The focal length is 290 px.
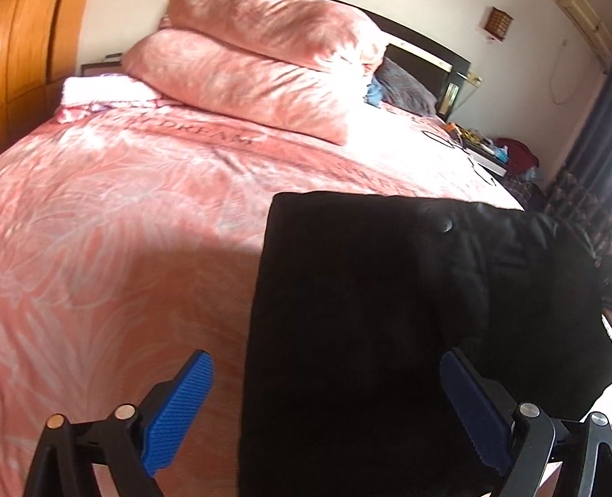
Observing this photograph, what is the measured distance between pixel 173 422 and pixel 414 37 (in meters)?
2.139

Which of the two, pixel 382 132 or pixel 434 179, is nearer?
pixel 434 179

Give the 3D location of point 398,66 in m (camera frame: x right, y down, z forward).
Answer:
(0.562, -1.175, 1.505)

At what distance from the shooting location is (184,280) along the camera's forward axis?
256 mm

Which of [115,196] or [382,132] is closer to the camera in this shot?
[115,196]

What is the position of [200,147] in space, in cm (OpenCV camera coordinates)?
(-18.8, -18.0, 46.6)

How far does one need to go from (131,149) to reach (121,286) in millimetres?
304

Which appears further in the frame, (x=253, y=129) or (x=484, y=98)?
(x=484, y=98)

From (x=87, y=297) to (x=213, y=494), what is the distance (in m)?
0.196

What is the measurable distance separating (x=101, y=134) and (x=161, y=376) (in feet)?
1.620

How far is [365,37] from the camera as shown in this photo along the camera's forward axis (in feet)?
1.760

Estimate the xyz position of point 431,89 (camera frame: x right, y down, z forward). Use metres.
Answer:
(0.854, -1.137, 1.662)

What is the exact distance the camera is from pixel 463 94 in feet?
5.562

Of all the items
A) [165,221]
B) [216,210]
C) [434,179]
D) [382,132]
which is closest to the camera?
[165,221]

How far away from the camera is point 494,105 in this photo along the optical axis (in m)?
1.733

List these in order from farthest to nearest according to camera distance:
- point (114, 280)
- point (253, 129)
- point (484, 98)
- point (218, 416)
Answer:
1. point (484, 98)
2. point (253, 129)
3. point (114, 280)
4. point (218, 416)

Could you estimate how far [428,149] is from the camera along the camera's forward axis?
0.988 metres

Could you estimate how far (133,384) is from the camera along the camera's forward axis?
17.0cm

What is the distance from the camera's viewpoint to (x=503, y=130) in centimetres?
185.4

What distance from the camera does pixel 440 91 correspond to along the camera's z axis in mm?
1669

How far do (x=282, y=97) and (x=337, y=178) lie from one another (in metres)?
0.254

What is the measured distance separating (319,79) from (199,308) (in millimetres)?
591

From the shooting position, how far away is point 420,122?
1443mm
